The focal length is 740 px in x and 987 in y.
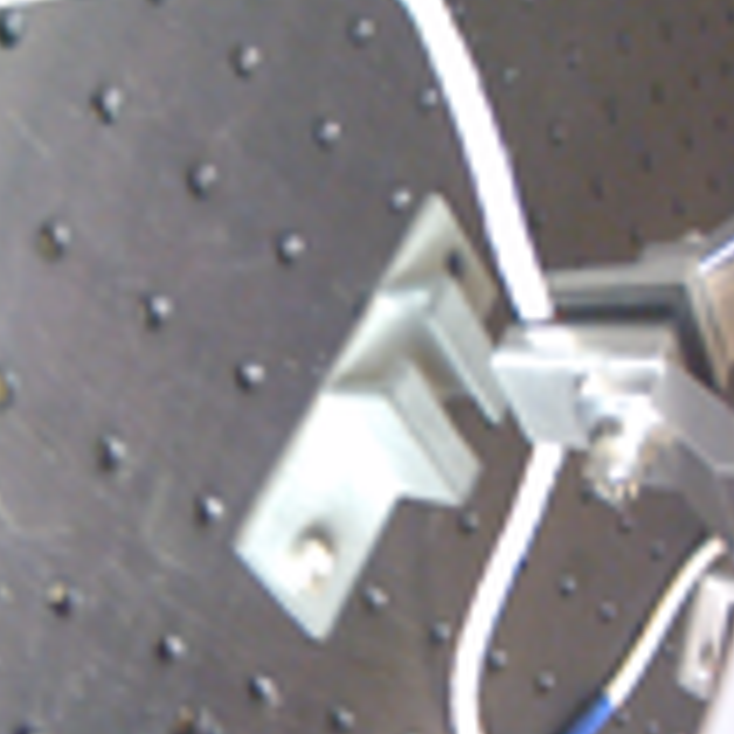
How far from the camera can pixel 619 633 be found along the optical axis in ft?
0.841

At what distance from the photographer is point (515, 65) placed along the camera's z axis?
228mm

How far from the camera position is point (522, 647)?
226mm

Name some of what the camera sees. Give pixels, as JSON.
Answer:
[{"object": "cable", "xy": [460, 86]}]

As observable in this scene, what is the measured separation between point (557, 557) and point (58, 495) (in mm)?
158

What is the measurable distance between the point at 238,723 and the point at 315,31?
0.133 metres

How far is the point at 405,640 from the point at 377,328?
66 mm

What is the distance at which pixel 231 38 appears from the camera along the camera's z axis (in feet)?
0.565

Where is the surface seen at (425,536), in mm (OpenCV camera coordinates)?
(16, 35, 203)

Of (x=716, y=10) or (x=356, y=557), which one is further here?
(x=716, y=10)

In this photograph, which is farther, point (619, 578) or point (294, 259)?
point (619, 578)

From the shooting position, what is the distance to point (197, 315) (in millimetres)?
167

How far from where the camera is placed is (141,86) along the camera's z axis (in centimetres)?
15.9

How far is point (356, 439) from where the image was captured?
183mm

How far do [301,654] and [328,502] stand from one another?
1.19 inches

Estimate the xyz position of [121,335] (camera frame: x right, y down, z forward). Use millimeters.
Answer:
(-54, -5, 156)

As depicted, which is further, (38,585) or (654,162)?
(654,162)

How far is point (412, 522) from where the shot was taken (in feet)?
0.655
